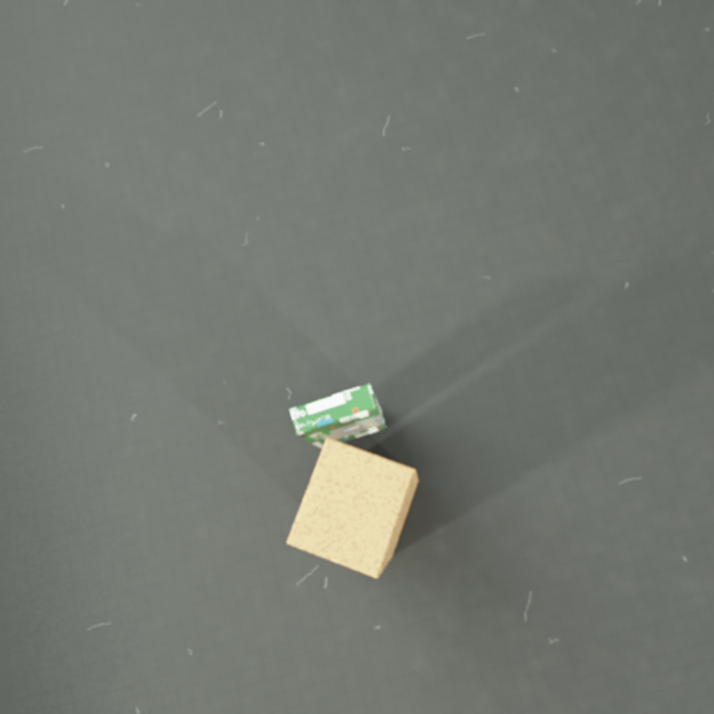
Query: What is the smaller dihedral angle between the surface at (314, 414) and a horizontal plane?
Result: About 0 deg
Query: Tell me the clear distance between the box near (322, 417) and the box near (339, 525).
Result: About 12 mm
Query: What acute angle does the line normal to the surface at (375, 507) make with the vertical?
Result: About 0 deg
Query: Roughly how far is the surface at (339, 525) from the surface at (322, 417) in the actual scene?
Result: About 65 mm
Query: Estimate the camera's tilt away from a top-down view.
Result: About 15 deg
